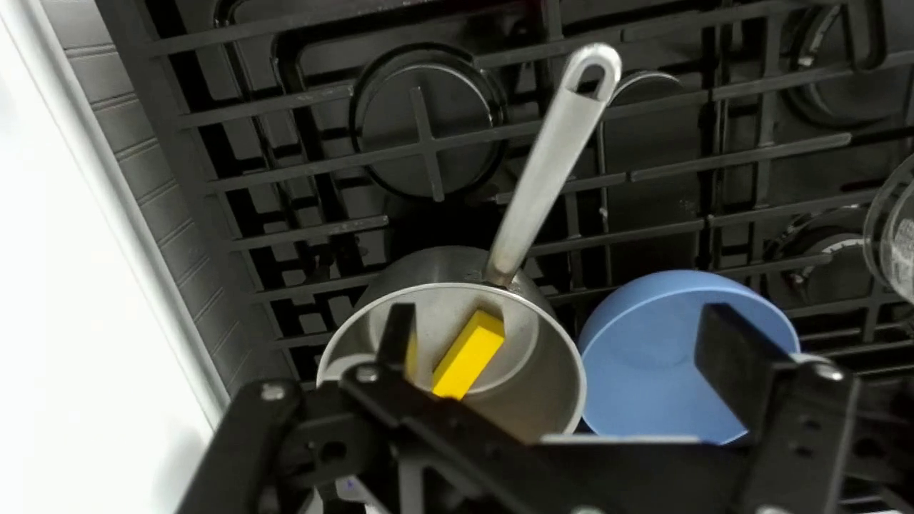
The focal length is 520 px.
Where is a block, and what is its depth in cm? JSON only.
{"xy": [470, 353], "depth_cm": 43.8}
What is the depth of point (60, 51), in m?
0.41
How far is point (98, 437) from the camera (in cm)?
42.4
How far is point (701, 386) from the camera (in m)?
0.47
